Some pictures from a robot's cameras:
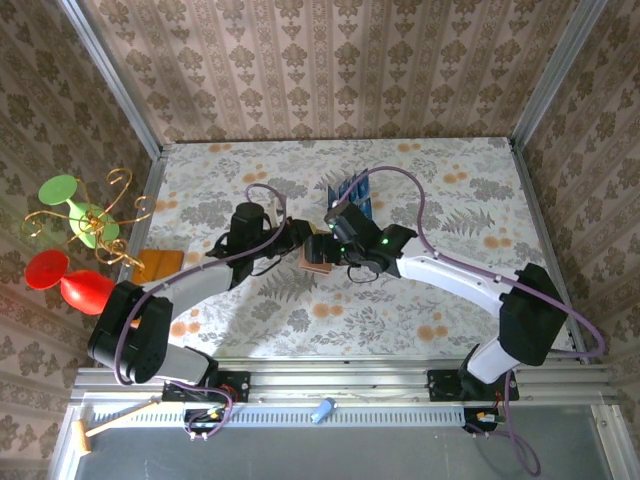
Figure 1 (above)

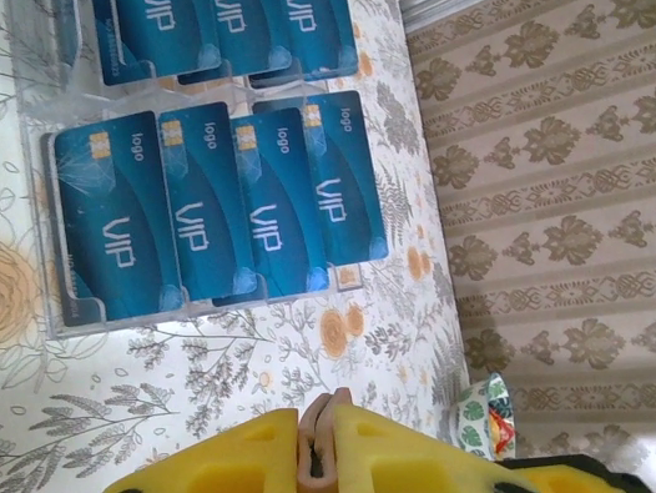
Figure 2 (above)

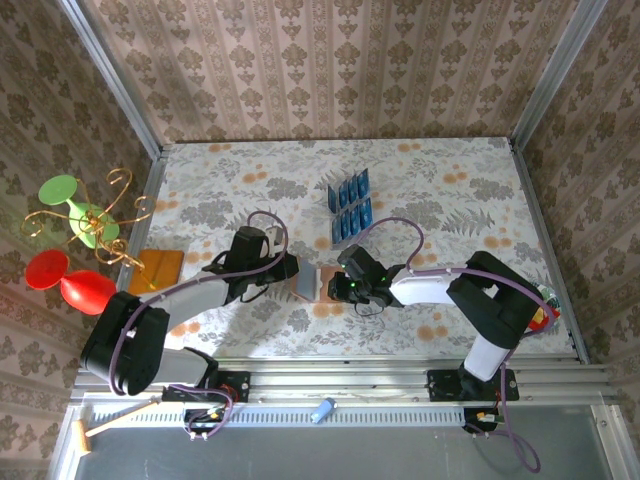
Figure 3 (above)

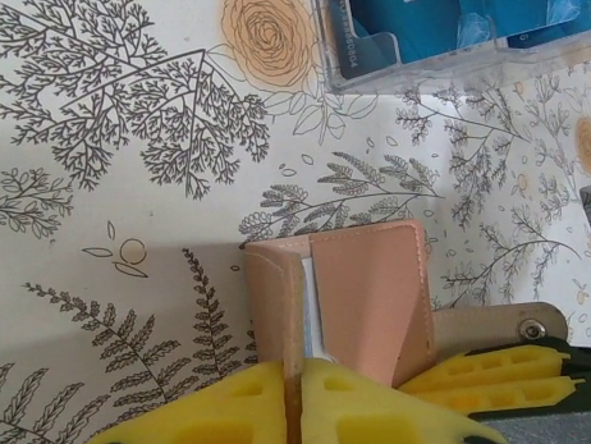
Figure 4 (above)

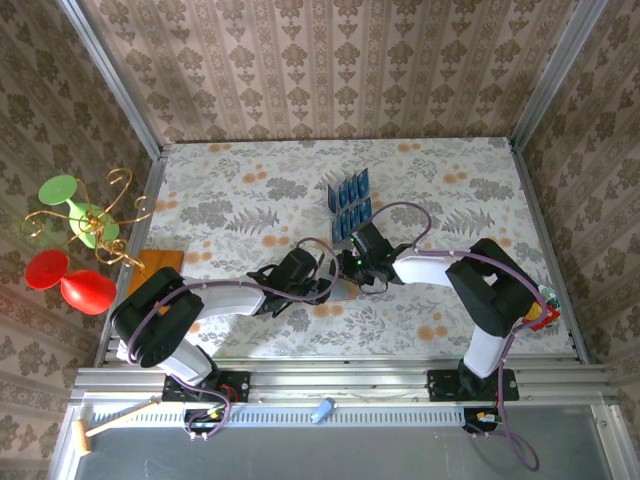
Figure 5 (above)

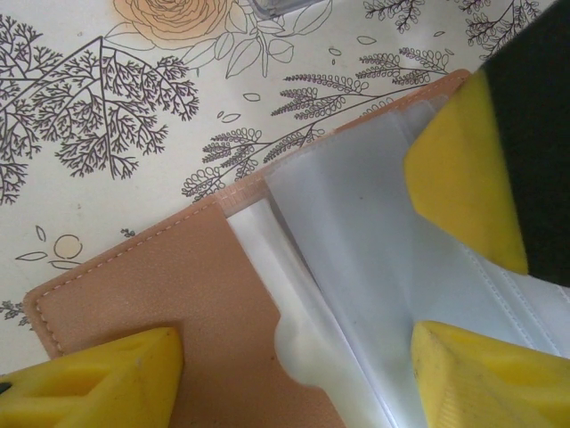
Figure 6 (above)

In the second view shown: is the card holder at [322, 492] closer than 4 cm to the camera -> no
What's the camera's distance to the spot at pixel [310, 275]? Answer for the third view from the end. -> 17.4 cm
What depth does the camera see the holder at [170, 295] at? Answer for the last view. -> 10.0 cm
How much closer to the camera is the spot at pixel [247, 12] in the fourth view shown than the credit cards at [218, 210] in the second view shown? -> 4.3 cm
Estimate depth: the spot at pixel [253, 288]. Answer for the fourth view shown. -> 15.8 cm
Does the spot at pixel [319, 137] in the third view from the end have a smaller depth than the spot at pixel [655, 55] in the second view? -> yes
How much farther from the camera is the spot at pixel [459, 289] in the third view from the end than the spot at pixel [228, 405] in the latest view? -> 13.5 cm
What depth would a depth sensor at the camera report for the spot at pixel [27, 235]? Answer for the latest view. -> 9.8 cm
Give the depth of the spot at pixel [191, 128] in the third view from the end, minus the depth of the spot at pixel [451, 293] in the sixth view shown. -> 4.2 cm
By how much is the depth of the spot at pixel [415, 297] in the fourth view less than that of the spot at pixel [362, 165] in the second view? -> 3.5 cm
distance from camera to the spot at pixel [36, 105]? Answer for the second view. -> 21.1 cm
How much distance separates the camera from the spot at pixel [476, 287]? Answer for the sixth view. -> 11.3 cm
